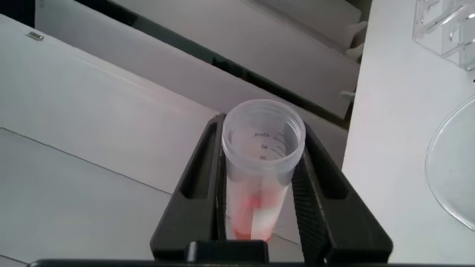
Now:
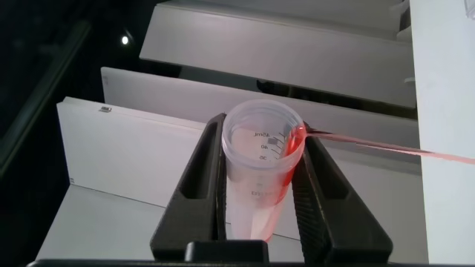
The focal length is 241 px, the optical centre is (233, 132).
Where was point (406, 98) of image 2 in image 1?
[339, 107]
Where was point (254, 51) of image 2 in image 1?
[219, 25]
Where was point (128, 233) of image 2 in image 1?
[40, 182]
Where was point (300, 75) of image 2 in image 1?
[258, 62]
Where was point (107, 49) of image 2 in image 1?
out of view
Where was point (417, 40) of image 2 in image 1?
[366, 55]
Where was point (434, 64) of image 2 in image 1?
[374, 79]
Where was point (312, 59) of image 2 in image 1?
[272, 50]
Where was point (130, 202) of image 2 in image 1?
[49, 149]
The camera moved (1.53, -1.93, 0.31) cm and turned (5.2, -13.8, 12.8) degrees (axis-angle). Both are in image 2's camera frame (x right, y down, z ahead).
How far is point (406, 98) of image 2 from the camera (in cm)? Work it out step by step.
Same point in image 1: (339, 107)
Lens distortion: small
With the camera's turn undone = (339, 107) rotated by (-5.2, 13.8, -12.8) degrees = (409, 94)
Parallax in y = 94 - 98 = -4 px, too small to triangulate
Depth ≈ 144.1 cm
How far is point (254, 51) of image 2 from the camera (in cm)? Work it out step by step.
Same point in image 1: (219, 25)
Lens distortion: small
With the camera's turn undone = (219, 25) rotated by (-5.2, 13.8, -12.8) degrees = (256, 49)
Parallax in x = 256 - 254 = 2 px, too small to triangulate
Depth ≈ 156.1 cm
